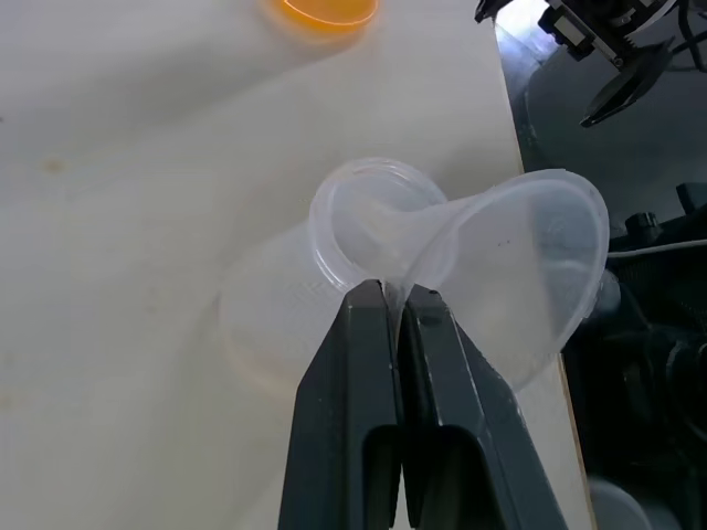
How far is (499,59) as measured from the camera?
1.288ft

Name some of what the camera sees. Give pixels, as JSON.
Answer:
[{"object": "bottle", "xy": [331, 287]}, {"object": "funnel", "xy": [519, 276]}]

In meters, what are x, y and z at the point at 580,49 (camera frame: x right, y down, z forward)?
(0.143, -0.137, 0.270)

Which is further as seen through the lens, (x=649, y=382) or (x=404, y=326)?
(x=649, y=382)

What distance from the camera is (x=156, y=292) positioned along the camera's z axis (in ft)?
0.733

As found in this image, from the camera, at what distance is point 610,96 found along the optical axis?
0.755 ft

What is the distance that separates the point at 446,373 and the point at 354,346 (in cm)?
1.5

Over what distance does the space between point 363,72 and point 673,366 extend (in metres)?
0.383

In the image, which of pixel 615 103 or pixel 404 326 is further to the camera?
pixel 615 103

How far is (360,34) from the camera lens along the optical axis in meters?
0.351

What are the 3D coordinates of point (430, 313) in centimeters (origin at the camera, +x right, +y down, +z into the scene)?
(1.4, 0.8, 7.8)

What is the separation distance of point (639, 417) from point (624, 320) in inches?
4.12

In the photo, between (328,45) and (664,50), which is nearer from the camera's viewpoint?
(664,50)

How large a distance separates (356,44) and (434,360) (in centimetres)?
33.9

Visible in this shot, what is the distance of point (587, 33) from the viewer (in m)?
0.263

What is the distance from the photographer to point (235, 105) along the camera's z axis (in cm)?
29.0

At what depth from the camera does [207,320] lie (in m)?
0.224

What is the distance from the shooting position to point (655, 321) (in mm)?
471
